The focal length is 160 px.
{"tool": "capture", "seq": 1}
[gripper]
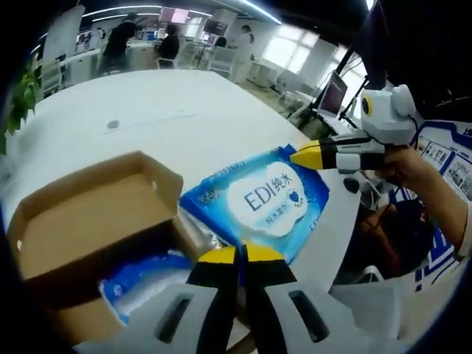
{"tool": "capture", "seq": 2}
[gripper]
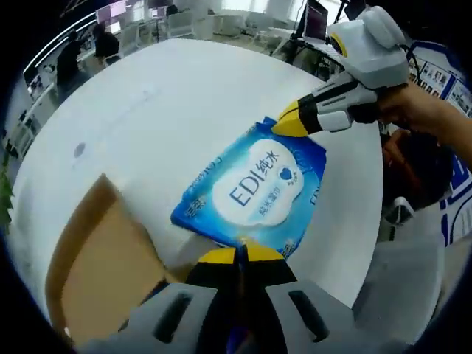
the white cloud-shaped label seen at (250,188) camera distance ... 151 mm.
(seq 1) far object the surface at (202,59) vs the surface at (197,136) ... The surface at (202,59).
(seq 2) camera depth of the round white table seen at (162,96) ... 287 mm.
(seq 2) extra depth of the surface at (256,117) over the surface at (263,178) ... 121 mm.
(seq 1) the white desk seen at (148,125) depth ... 332 mm.
